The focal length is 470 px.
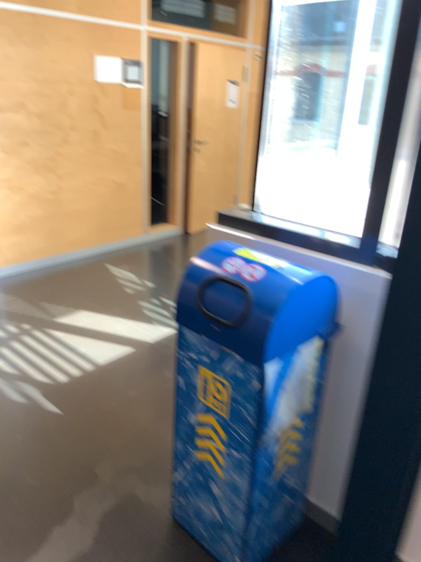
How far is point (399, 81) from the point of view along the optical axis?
1.31 metres

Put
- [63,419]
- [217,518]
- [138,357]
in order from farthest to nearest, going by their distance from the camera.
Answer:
[138,357]
[63,419]
[217,518]

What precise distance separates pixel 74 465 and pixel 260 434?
3.56 feet

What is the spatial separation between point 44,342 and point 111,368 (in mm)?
564

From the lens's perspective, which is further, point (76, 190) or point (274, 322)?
point (76, 190)

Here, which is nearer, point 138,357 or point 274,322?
point 274,322

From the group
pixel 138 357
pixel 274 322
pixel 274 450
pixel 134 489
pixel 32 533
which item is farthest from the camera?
pixel 138 357

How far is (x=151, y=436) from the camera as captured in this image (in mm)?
2246

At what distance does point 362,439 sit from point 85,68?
3.86 meters

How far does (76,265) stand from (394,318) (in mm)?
3545

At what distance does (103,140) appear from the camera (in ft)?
14.3

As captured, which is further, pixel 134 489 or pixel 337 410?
pixel 134 489

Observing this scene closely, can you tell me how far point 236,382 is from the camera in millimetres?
1367

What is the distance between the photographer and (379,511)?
125cm

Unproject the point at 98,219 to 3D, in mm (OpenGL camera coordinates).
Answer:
(-1091, 543, -4582)

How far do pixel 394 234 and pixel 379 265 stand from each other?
10 cm

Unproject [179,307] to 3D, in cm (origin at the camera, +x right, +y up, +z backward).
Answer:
(-9, -10, -146)

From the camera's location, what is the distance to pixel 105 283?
395 cm

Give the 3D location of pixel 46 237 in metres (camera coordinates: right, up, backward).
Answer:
(-1.47, 0.34, -4.19)

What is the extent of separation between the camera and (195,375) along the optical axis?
1.50 m

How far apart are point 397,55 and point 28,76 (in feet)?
10.6

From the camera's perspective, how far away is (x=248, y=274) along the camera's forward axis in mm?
1370

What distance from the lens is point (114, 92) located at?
4309 millimetres
